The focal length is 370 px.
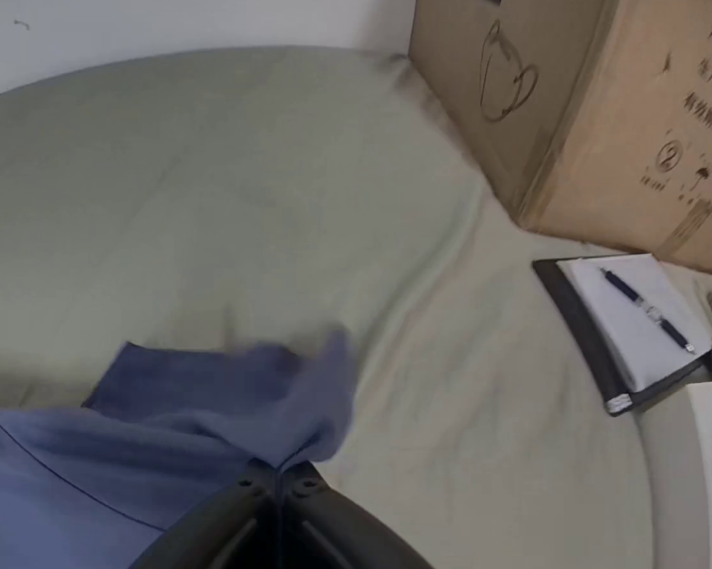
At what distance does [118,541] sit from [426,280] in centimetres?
28.8

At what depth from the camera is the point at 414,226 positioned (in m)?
0.344

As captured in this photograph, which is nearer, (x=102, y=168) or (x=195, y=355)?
(x=195, y=355)

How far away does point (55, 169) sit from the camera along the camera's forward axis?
0.338 metres

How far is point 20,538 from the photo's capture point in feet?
0.387

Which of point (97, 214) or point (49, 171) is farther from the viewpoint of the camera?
point (49, 171)

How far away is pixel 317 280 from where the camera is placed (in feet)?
0.935

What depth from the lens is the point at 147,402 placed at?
197 millimetres

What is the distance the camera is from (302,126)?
0.439m

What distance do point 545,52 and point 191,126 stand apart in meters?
0.426

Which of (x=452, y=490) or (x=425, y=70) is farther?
(x=425, y=70)

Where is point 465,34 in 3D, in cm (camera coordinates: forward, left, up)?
(46.9, -18.5, 37.6)

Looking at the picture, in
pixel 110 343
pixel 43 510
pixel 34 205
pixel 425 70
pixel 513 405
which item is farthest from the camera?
pixel 425 70

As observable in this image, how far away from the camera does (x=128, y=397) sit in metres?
0.196

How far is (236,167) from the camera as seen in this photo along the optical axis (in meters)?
0.365

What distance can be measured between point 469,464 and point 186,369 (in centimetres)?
19.8

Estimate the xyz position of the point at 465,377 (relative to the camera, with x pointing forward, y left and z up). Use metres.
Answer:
(0.255, -0.081, -0.065)

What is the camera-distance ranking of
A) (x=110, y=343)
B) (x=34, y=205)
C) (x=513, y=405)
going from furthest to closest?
(x=34, y=205) > (x=513, y=405) > (x=110, y=343)

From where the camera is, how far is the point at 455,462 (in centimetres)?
21.6

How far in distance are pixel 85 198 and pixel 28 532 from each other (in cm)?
32.5

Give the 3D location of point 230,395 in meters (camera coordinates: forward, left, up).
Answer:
(0.210, 0.077, -0.070)

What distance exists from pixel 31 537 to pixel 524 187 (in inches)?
20.54

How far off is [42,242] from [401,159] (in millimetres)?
402
